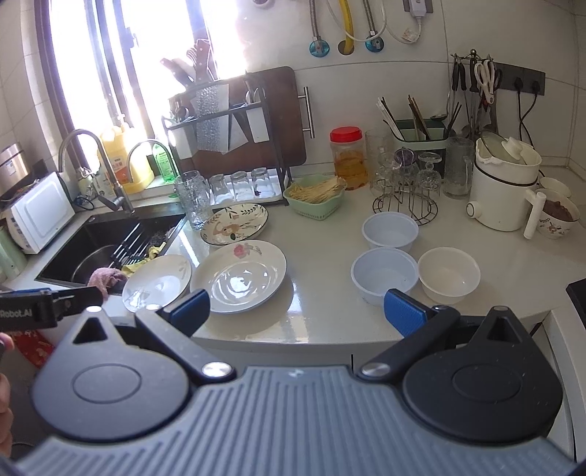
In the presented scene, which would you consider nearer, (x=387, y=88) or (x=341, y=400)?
(x=341, y=400)

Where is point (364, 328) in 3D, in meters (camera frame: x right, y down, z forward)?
(0.109, 0.166, 0.400)

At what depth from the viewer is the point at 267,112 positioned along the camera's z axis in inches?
24.20

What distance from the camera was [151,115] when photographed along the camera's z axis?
36.26 inches

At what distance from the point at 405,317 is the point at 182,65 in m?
0.72

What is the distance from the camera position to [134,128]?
3.015 feet

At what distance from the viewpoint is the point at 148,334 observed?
68 millimetres

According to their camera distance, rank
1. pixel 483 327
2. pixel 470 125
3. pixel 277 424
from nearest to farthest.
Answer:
pixel 277 424 → pixel 483 327 → pixel 470 125

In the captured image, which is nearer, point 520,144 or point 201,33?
point 520,144

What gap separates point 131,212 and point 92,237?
33.0 centimetres

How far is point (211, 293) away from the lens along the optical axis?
0.51 metres

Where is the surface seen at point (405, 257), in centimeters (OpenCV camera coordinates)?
(19.6, 5.9, 45.3)

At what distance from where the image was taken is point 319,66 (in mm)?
664

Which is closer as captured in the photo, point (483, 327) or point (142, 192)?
point (483, 327)

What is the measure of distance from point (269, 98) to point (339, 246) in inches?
17.94

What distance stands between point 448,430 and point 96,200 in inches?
56.82

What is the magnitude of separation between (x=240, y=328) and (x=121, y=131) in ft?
3.00

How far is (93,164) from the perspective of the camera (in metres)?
1.02

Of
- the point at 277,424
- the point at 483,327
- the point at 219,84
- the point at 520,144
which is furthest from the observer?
the point at 219,84

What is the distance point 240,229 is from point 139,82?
758mm

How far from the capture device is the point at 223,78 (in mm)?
571

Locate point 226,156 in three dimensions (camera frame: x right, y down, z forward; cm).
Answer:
(-19.9, -19.6, 74.3)

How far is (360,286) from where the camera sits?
420 mm
